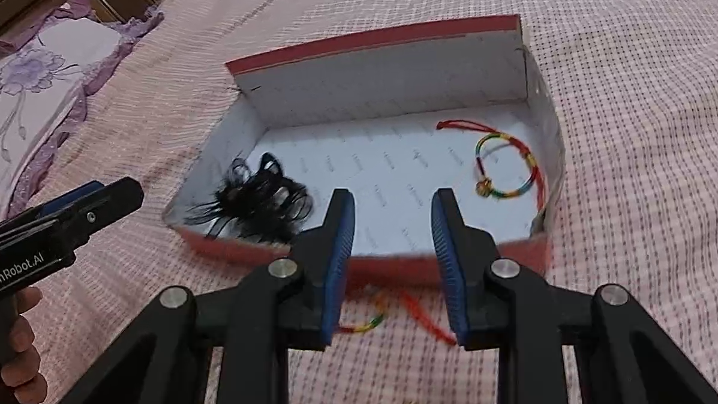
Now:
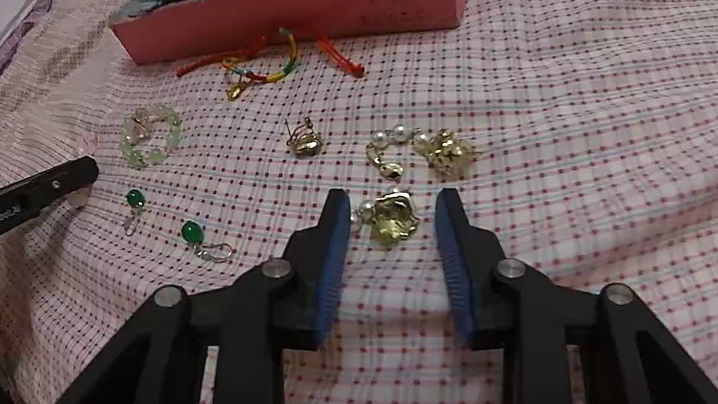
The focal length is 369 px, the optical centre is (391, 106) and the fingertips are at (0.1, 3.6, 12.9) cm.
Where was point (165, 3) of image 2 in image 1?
[227, 224]
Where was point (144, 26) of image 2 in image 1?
[207, 240]
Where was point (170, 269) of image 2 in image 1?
out of view
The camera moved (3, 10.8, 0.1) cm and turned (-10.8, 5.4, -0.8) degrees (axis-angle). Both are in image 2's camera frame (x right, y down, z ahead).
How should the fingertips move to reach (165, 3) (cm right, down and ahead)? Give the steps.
Same point in image 1: (227, 224)
Lens distortion: too large to triangulate
Depth by eye ≈ 24.0 cm
Right of the camera ≈ -17.6 cm
Down from the camera ≈ -8.0 cm
From the fingertips = (right, down, depth) − fingertips = (-17.6, -8.0, 24.0) − (0.1, 3.6, 12.9) = (-17.7, -11.6, 11.1) cm
Between the fingers? no
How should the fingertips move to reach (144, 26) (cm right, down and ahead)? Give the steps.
Same point in image 1: (207, 240)
Lens distortion: too large to triangulate
Depth by eye ≈ 22.1 cm
Right of the camera ≈ -18.0 cm
Down from the camera ≈ -5.9 cm
From the fingertips = (right, down, depth) − fingertips = (-18.0, -5.9, 22.1) − (0.1, 3.6, 12.9) = (-18.1, -9.5, 9.2) cm
Between the fingers? no
